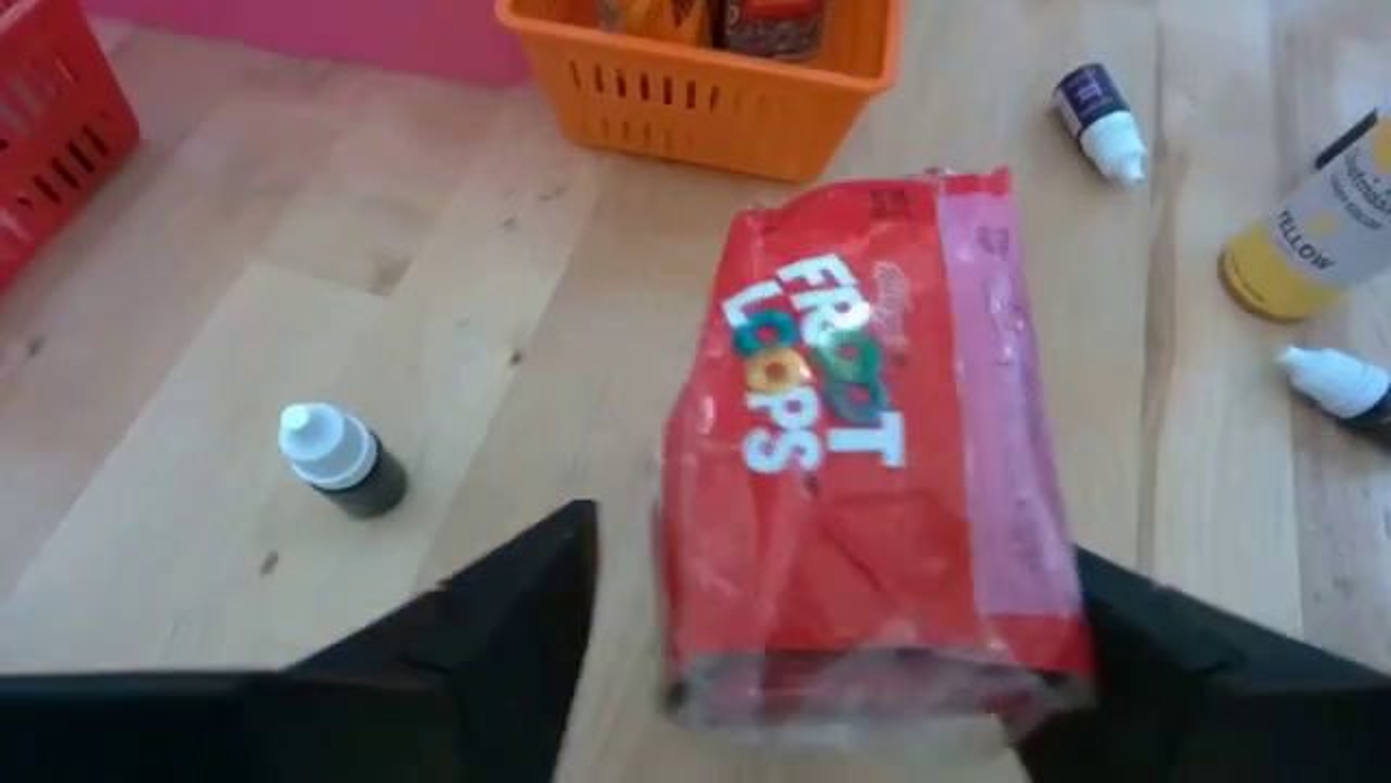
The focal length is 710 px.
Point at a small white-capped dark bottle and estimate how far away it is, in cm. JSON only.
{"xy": [335, 453], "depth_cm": 15.8}
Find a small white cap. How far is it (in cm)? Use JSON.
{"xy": [1344, 383], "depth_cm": 21.3}
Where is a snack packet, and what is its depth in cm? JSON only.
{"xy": [866, 564], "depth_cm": 7.0}
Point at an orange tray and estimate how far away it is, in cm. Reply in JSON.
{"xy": [659, 98], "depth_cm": 21.0}
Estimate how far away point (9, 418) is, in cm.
19.0
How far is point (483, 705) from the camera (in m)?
0.065
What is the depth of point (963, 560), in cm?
7.0
